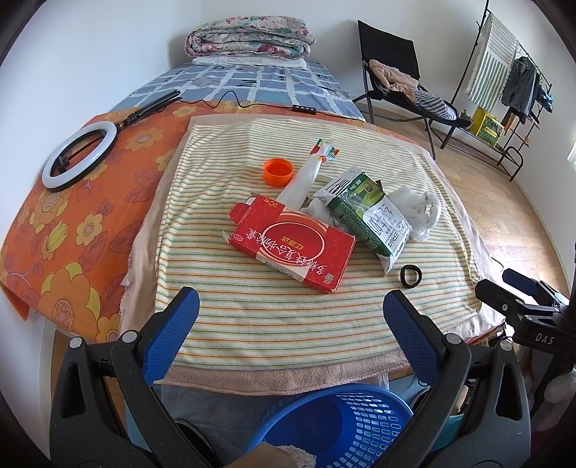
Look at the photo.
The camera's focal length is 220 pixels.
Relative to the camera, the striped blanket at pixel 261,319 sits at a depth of 8.8 in.
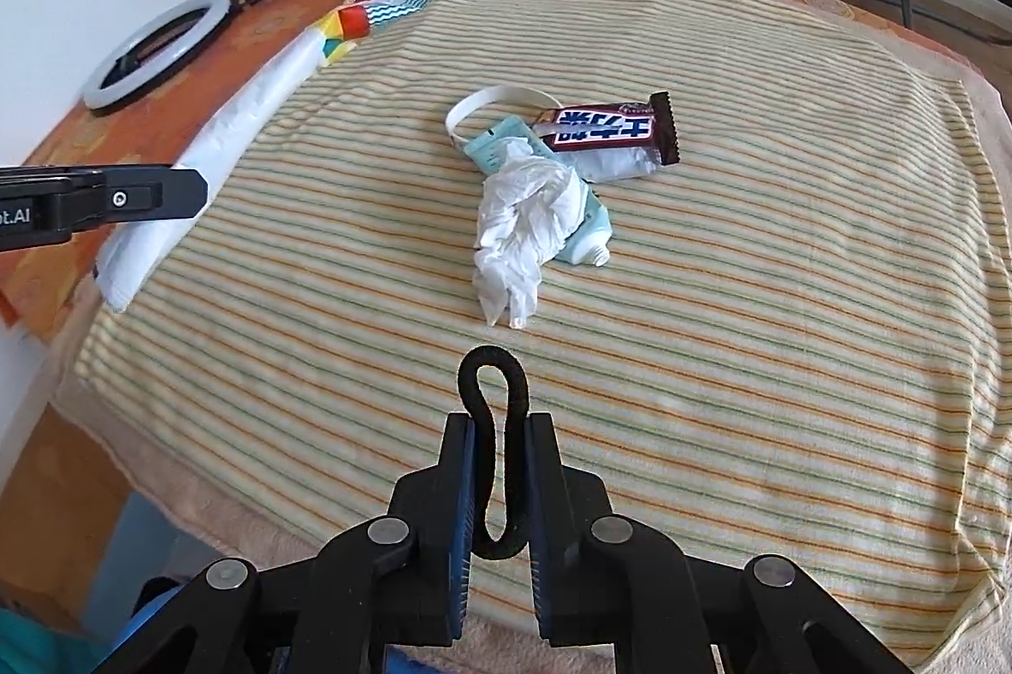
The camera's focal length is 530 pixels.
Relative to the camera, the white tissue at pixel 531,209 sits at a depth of 9.1 in.
